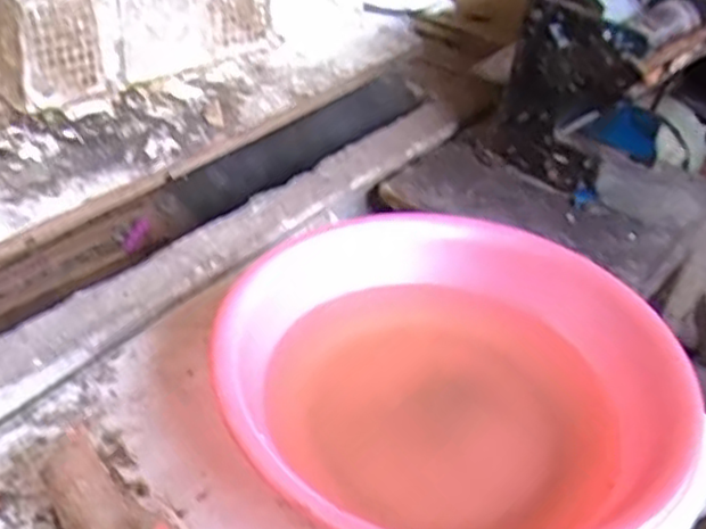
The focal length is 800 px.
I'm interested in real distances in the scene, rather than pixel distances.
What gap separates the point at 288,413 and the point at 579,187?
1.811 feet

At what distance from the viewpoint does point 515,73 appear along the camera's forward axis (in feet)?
3.491

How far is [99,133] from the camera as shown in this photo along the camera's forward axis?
1106 millimetres

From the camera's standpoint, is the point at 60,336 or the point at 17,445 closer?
the point at 17,445

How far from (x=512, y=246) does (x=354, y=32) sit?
2.475 ft

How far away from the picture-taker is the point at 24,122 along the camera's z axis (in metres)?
1.111

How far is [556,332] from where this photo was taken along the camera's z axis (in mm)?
835

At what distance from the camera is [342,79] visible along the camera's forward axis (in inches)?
51.57

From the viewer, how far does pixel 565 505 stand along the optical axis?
0.710m

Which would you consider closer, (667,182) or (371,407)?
(371,407)

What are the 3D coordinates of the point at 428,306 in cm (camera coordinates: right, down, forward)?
(7.8, 4.4, 84.0)

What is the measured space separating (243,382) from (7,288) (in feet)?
3.999

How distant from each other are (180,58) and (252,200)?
344 mm

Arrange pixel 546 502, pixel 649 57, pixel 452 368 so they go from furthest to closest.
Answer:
pixel 649 57, pixel 452 368, pixel 546 502

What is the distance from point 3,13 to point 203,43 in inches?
12.02

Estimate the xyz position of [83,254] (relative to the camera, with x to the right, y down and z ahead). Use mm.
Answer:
(-639, -24, 1878)

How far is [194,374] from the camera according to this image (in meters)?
0.817

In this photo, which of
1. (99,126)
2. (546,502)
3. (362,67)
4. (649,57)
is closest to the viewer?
(546,502)

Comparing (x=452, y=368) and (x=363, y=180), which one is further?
(x=363, y=180)

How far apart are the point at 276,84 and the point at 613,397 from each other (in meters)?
0.742

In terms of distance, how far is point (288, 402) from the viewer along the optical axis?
28.89 inches

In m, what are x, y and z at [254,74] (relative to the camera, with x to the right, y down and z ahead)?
(-0.160, -0.308, 1.296)

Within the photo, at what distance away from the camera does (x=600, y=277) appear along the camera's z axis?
2.679ft
